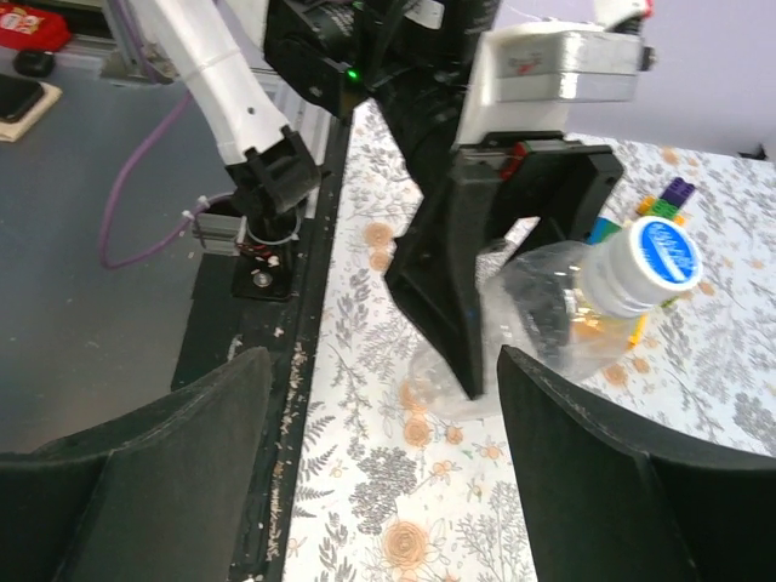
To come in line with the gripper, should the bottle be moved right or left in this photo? left
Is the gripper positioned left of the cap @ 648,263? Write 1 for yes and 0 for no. 1
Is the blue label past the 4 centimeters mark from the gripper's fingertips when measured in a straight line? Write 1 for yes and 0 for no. 1
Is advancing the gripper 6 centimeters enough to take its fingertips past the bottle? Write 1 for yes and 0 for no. 1
